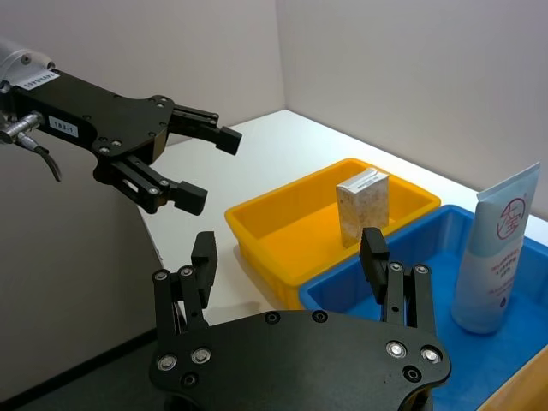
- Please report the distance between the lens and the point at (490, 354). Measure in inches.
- The depth is 13.1 inches.
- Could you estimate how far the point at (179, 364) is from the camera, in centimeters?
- Roughly 10.7 centimeters from the viewpoint.
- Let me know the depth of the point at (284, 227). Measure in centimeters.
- Estimated at 52.1 centimeters.
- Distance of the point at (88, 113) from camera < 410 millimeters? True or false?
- True
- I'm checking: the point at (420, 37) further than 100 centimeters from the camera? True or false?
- False
